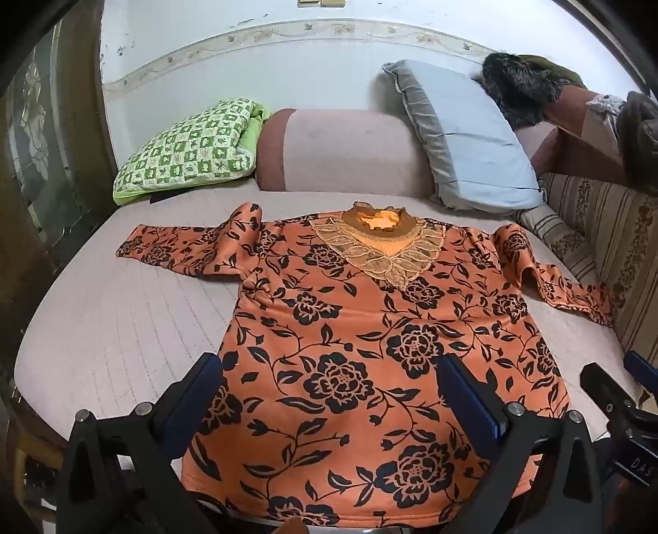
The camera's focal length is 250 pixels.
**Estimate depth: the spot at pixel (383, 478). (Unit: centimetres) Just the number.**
16.9

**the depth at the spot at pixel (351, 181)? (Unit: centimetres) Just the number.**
66.5

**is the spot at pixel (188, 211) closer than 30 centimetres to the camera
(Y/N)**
N

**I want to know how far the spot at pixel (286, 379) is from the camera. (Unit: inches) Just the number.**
9.5

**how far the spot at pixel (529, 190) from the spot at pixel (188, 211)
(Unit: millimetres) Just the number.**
918

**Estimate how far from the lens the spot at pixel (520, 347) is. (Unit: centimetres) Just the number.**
27.4

